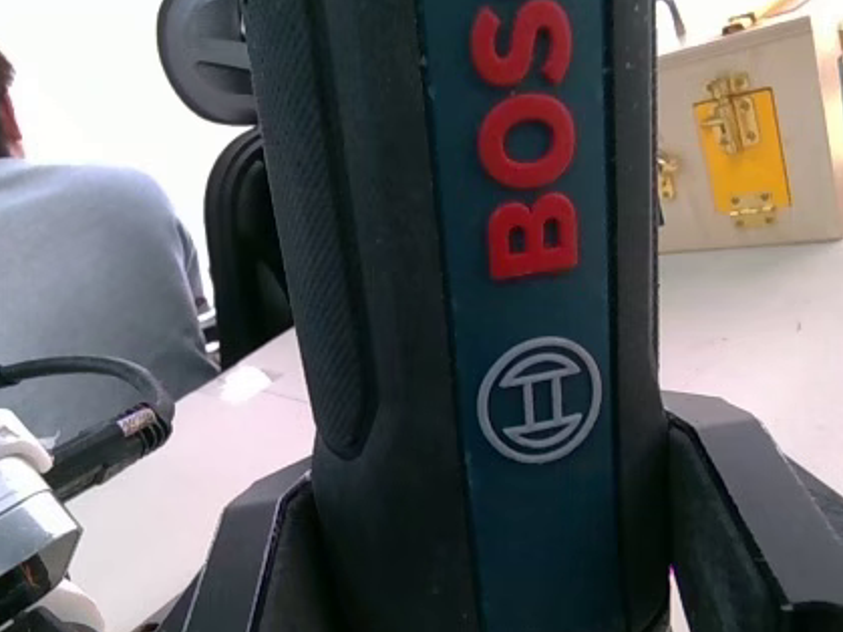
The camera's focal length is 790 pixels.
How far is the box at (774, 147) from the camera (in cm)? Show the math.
Actual size ≈ 13.3 cm
Edges: (765, 16), (782, 243)
Size in the image = sqrt((782 - 765)^2 + (243 - 16)^2) = 228 px
Depth = focal length * actual size / size in the image = 790 * 13.3 / 228 = 46.1 cm
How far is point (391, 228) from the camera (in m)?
0.06
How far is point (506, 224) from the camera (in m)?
0.06
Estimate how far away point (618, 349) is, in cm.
7.1
